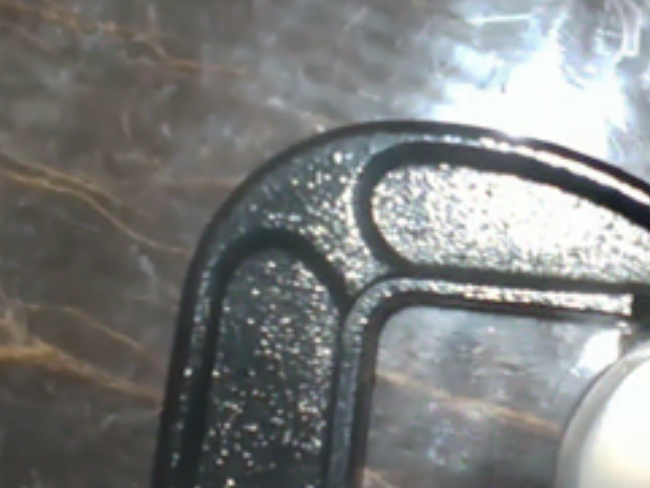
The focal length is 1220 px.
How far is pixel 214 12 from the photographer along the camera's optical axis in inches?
12.29

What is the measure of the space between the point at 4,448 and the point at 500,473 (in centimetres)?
11.8

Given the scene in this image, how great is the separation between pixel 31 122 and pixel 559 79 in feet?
0.424

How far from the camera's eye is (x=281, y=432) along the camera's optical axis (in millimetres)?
289

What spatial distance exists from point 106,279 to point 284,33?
7.4 cm

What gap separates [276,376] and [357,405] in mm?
20

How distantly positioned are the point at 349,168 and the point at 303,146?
1.2 centimetres

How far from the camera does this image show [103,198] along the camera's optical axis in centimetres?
31.2

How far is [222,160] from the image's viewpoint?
309 millimetres

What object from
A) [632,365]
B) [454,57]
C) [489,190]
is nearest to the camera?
[632,365]

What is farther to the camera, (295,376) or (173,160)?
(173,160)

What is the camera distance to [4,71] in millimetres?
318

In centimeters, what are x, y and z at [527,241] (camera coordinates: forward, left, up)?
(28.0, -4.6, 0.1)

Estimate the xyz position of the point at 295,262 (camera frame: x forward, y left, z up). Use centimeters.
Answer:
(29.0, 0.7, -0.4)

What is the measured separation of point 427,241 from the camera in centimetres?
28.4

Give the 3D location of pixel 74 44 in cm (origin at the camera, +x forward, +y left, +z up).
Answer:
(31.6, 6.0, 4.9)

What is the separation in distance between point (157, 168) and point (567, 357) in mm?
110

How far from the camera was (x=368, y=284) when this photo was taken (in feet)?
0.936

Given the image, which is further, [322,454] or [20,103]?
[20,103]

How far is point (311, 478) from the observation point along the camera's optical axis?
287 millimetres

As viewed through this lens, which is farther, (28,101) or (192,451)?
(28,101)

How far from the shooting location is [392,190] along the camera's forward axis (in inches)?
11.28

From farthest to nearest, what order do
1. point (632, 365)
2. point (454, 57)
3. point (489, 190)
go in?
point (454, 57) > point (489, 190) > point (632, 365)
